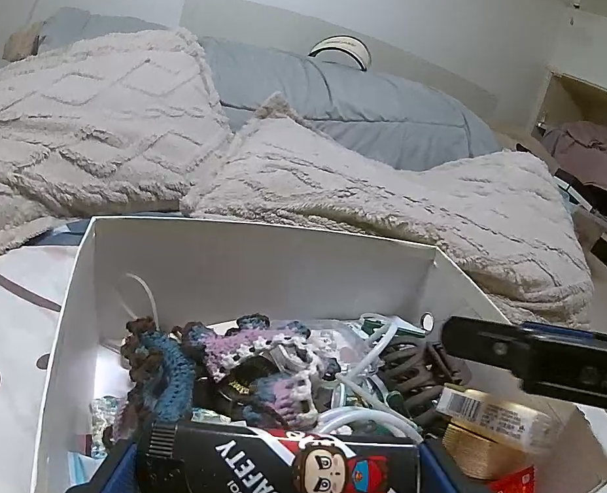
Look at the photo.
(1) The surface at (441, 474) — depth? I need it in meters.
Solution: 0.085 meters
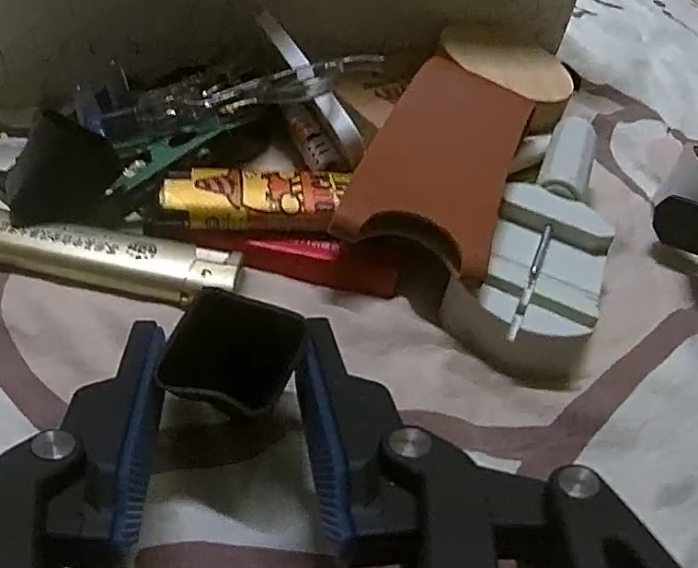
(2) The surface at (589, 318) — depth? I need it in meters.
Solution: 0.153 meters
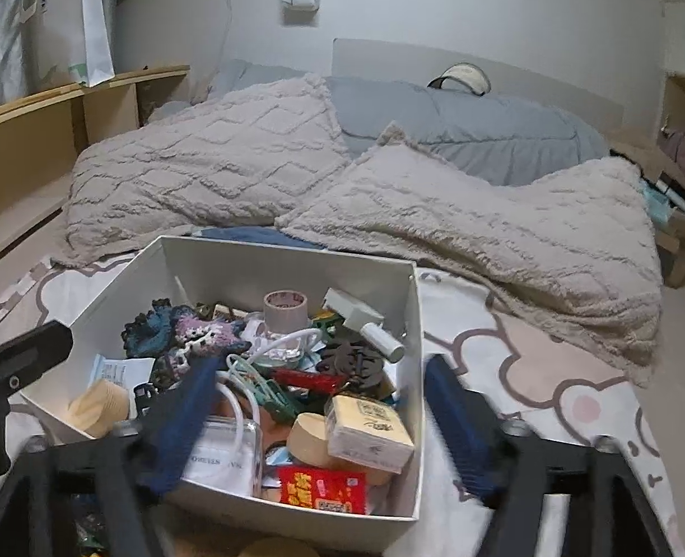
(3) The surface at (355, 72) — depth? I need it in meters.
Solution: 1.024 meters
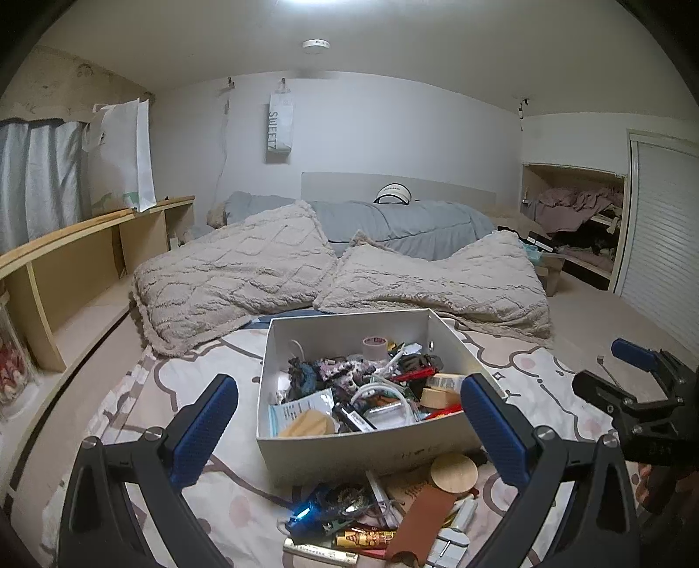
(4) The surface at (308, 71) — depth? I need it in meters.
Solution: 0.960 meters
